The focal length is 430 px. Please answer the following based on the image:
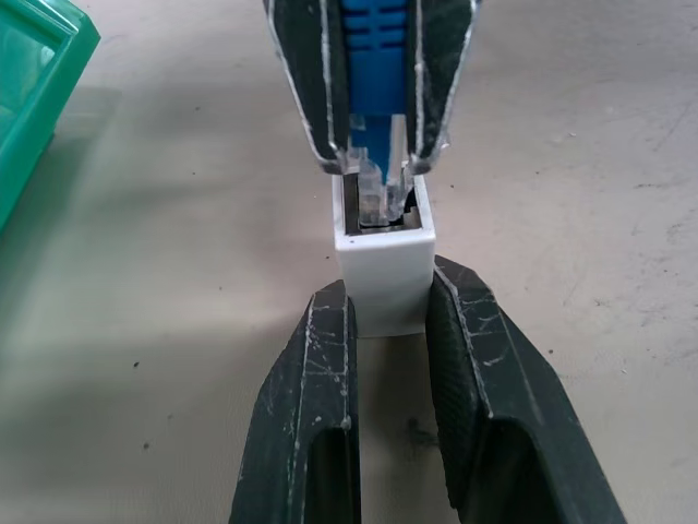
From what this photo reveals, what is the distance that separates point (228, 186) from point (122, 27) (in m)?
0.117

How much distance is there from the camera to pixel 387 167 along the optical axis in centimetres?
7.2

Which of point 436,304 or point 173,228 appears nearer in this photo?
point 436,304

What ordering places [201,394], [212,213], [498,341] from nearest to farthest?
[498,341]
[201,394]
[212,213]

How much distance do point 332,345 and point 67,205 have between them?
0.110m

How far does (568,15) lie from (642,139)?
6.5cm

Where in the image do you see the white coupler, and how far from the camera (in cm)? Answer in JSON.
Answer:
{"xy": [380, 269], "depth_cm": 8.0}

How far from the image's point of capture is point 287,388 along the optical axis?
65 mm

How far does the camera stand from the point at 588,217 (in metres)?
0.112

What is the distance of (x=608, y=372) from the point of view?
0.297 feet

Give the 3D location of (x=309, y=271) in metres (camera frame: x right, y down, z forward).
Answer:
(-0.010, 0.002, 0.110)

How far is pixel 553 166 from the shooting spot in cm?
12.2

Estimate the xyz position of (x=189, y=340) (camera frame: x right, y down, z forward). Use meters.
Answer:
(-0.038, 0.019, 0.104)

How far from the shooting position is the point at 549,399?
60 millimetres

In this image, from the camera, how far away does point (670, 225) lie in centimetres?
10.9

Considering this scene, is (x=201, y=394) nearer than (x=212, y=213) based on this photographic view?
Yes

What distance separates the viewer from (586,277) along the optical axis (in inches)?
4.04

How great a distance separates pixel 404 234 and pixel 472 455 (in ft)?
0.121
